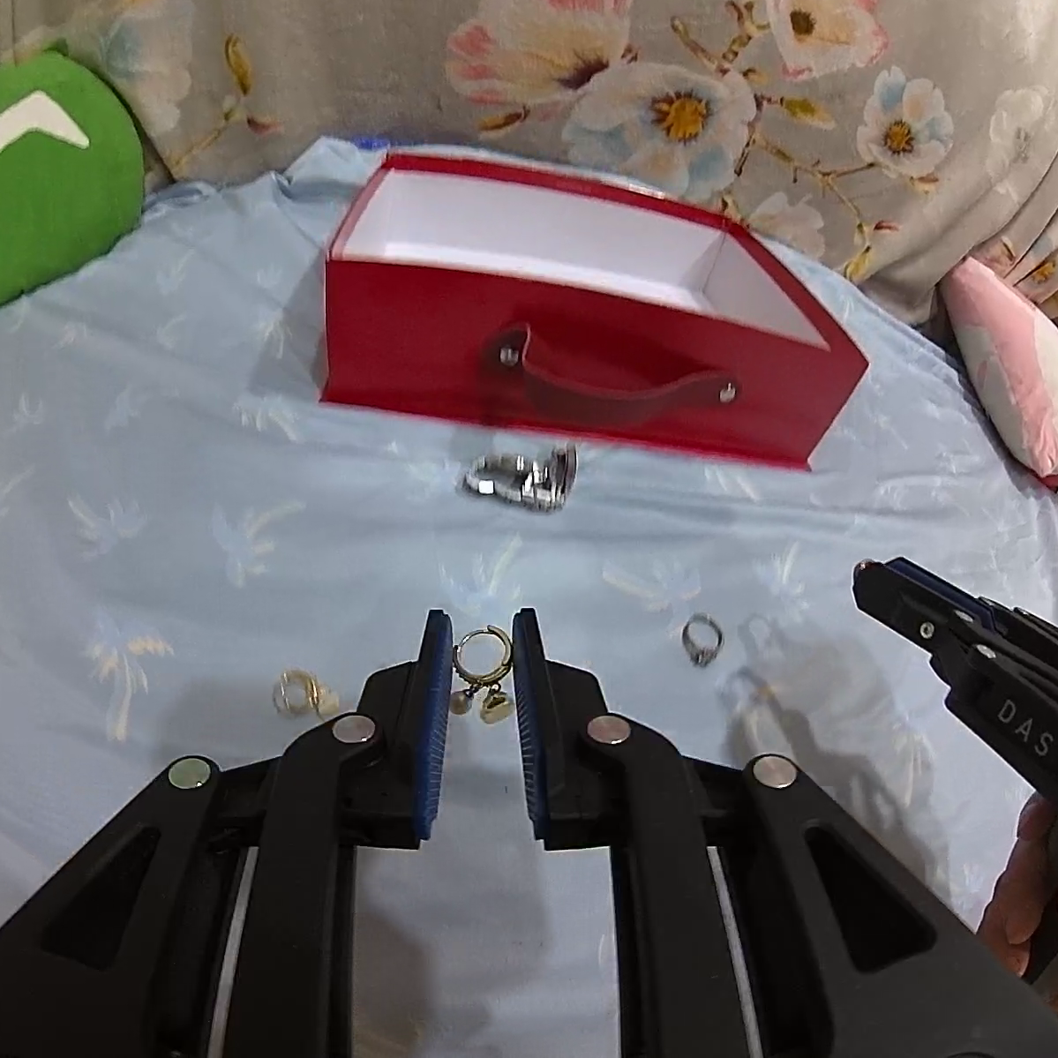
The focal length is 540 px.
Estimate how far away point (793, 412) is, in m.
0.299
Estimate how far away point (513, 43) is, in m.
0.407
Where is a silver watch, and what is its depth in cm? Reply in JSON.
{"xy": [522, 478], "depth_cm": 26.3}
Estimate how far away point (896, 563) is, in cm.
16.4
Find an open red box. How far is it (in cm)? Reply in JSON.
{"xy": [569, 335], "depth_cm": 26.4}
